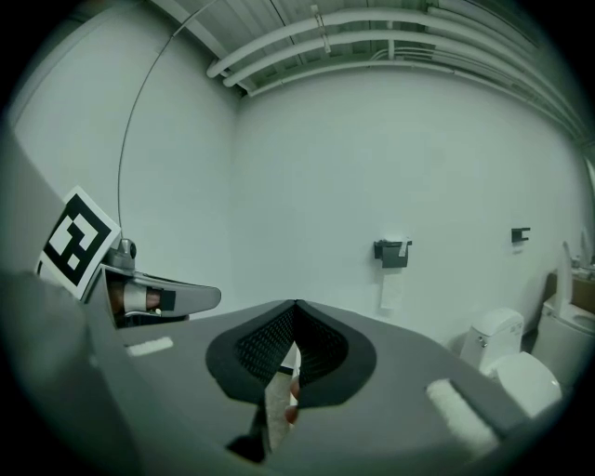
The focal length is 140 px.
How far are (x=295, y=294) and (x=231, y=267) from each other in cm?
57.3

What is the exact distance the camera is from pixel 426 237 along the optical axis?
24.52 inches

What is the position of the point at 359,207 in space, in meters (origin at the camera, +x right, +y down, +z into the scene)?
(0.352, -0.156, 0.758)

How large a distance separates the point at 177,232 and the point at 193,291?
2.796ft

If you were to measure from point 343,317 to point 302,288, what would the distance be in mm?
840

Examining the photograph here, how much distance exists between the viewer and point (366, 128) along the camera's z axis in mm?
729

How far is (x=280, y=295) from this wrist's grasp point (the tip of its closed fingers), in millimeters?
902

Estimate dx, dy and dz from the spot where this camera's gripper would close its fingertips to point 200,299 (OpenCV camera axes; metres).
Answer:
(-0.093, 0.014, 0.013)

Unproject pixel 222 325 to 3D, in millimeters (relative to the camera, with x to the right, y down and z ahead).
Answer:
(-41, 50, 64)

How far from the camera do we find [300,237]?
0.878 m

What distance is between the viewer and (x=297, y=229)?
888mm

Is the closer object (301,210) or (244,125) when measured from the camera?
(301,210)

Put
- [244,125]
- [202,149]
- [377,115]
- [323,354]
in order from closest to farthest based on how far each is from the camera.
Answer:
[323,354]
[377,115]
[202,149]
[244,125]

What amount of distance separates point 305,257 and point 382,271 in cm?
46.2

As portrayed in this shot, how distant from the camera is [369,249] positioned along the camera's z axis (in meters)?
0.737

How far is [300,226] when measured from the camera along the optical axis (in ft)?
2.883

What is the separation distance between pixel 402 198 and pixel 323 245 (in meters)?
0.532

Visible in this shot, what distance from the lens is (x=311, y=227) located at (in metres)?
0.855

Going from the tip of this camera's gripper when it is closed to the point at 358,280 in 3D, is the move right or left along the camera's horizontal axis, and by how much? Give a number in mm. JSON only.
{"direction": "right", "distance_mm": 357}

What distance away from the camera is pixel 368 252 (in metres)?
0.739

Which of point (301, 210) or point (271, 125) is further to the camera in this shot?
point (271, 125)

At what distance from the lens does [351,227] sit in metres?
0.772

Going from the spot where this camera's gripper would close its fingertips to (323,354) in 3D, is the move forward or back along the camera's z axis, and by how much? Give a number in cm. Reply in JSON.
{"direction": "back", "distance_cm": 3.5}

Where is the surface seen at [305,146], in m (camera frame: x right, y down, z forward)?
(0.053, -0.611, 0.874)

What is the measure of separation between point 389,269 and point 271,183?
3.004ft

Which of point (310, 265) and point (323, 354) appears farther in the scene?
point (310, 265)

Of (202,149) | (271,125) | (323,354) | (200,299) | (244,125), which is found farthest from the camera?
(244,125)
